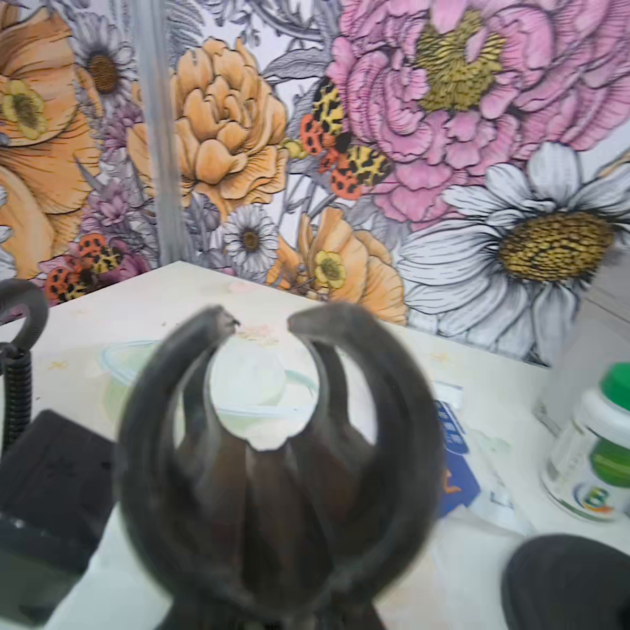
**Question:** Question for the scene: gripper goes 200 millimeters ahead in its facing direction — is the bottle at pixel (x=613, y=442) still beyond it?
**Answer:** no

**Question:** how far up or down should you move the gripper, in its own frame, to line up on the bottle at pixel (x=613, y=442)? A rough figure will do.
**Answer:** 7 centimeters down

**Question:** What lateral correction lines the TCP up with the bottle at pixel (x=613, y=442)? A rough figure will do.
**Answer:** 22 centimeters to the right

